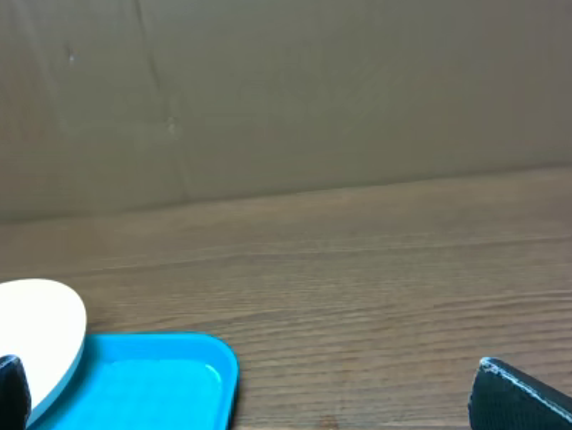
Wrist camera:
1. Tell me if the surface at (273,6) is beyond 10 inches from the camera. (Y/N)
Y.
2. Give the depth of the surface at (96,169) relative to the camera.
About 24.6 inches.
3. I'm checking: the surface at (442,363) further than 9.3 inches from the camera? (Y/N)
Y.
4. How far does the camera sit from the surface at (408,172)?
About 24.2 inches.
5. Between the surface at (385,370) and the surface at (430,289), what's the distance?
About 4.1 inches.
